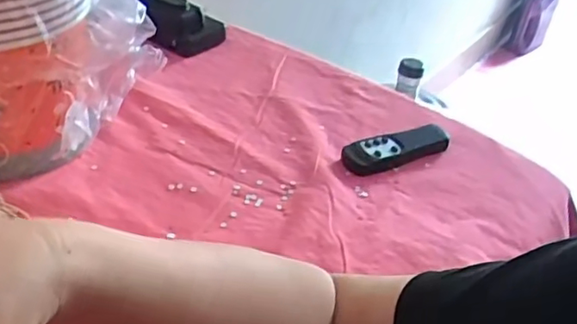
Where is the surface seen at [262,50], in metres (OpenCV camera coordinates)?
(-0.033, -0.139, 0.763)

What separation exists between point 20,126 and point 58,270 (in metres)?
0.320

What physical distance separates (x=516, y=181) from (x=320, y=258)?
0.243 meters

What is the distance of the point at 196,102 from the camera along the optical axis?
0.648m

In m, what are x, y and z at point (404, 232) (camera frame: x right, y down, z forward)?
(0.096, 0.058, 0.504)

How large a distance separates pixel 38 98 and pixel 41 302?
0.321m

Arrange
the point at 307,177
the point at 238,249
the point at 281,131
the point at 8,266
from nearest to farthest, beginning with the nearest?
the point at 8,266 → the point at 238,249 → the point at 307,177 → the point at 281,131

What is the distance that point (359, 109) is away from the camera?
2.197 feet

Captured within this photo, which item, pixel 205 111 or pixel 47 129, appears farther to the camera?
pixel 205 111

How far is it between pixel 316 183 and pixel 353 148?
6.2 centimetres

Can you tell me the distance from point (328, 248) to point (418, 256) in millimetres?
74

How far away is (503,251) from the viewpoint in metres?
0.513

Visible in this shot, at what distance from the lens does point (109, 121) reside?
1.942 feet

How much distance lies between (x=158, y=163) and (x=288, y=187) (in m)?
0.122

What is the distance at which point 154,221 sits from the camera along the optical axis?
0.500 metres

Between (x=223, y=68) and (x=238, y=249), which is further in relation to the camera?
(x=223, y=68)

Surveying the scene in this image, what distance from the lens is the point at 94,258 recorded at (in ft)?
0.725

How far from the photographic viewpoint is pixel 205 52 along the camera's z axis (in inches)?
29.56

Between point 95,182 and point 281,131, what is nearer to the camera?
point 95,182

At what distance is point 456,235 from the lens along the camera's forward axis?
513 millimetres

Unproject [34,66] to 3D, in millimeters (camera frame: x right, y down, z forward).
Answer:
(-192, -72, 462)

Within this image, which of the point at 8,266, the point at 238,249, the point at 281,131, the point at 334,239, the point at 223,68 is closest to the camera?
the point at 8,266

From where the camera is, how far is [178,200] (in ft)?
1.714
